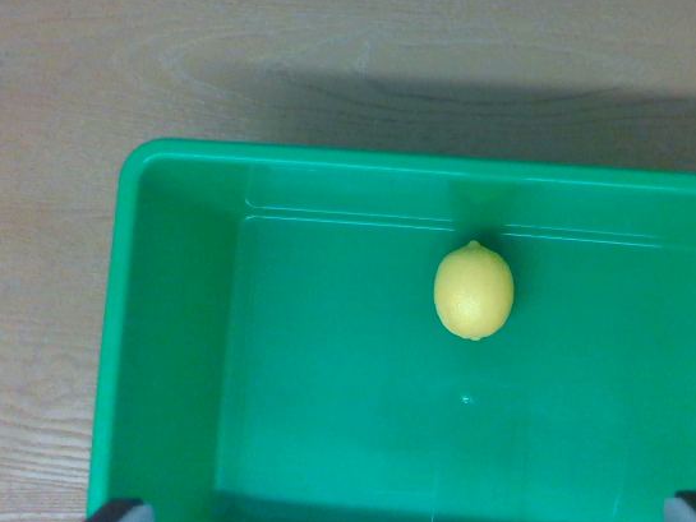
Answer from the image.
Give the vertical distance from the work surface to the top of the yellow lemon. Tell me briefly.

It reaches 5.7 cm.

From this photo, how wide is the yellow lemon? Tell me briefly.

About 5.0 cm across.

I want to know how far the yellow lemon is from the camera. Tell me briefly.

Roughly 49.2 cm from the viewpoint.

